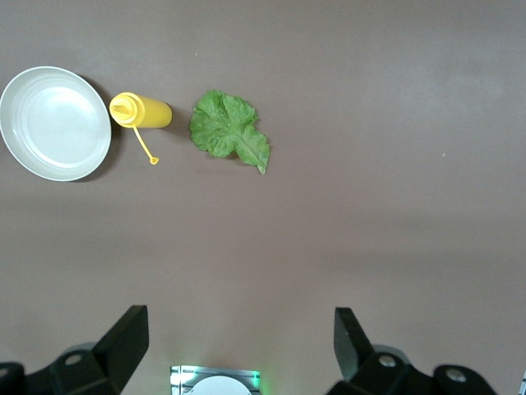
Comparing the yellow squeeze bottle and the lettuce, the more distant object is the lettuce.
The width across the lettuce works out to 14 cm.
